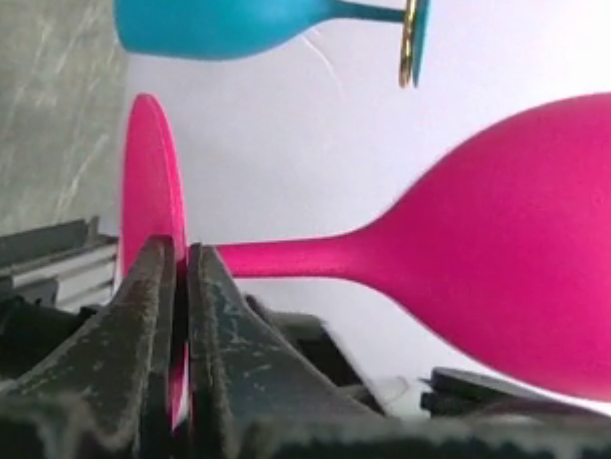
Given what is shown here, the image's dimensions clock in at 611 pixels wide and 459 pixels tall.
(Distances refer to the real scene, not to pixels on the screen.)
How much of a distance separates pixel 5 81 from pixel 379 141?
0.427m

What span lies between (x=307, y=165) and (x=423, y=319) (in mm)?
679

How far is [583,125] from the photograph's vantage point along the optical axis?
192 millimetres

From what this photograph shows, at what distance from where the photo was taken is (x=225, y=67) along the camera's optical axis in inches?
34.00

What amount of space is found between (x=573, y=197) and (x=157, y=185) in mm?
91

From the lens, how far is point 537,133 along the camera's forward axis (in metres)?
0.191

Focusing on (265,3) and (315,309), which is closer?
(265,3)

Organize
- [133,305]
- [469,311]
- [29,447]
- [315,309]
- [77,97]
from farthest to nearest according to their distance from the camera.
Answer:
[315,309] > [77,97] > [469,311] > [133,305] > [29,447]

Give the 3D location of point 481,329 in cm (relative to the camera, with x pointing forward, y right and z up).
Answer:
(19.0, 4.0, -2.2)

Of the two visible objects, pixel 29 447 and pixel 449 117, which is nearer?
pixel 29 447

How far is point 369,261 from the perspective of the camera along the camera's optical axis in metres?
0.187

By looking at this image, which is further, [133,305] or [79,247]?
[79,247]

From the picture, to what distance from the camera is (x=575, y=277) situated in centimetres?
17.8

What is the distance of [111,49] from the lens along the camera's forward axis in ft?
2.532

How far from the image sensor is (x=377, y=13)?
1.408 ft

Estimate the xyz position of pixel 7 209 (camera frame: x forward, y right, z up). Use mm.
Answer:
(606, -239, 15)

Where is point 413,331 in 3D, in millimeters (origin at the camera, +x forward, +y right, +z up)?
(870, 111, -106)

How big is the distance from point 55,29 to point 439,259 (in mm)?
535

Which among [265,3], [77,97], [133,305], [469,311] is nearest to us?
[133,305]

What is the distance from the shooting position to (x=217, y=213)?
0.881 metres

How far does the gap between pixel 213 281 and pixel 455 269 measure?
0.258 feet

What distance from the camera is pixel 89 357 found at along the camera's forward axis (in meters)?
0.091

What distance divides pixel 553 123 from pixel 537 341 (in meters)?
0.051
